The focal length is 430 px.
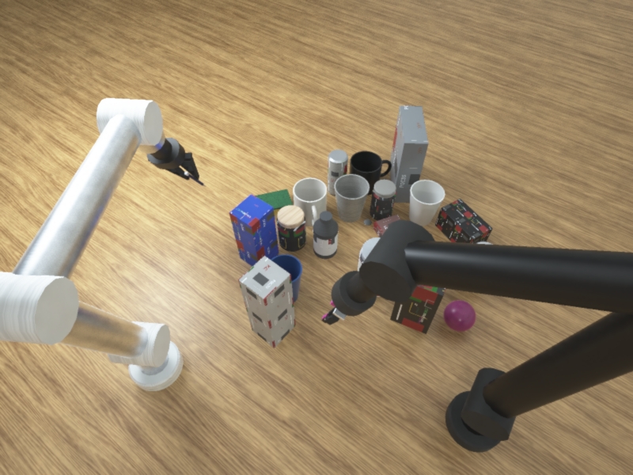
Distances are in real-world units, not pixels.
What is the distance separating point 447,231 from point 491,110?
0.606m

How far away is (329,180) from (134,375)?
0.675 m

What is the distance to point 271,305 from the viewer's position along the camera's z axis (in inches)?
31.93

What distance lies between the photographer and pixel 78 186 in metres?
0.620

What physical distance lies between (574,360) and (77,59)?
74.97 inches

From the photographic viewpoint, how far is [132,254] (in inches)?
43.47

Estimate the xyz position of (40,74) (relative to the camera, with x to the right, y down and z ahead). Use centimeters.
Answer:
(-103.9, -61.3, 161.9)

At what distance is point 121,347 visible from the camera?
70.7 centimetres

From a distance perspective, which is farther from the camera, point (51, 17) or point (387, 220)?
point (51, 17)

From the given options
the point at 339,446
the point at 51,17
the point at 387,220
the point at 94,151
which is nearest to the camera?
the point at 94,151

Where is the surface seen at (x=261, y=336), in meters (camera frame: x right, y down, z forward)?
(-0.122, 0.221, 0.954)

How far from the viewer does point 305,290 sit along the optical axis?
3.402 feet

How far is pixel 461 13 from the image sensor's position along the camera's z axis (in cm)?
191.2

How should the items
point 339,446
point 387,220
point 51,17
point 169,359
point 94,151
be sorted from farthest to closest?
point 51,17, point 387,220, point 169,359, point 339,446, point 94,151

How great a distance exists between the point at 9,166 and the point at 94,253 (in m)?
0.489

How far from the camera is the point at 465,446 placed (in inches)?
31.71

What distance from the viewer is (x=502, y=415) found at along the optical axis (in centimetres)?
69.2

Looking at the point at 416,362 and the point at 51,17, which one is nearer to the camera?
the point at 416,362

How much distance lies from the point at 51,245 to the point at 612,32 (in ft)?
7.218

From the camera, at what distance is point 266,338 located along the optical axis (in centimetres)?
93.6

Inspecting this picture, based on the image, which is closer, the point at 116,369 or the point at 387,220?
the point at 116,369

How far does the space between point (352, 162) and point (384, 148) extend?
0.190 meters

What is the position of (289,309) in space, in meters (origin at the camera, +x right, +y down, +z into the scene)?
(-0.055, 0.150, 0.899)
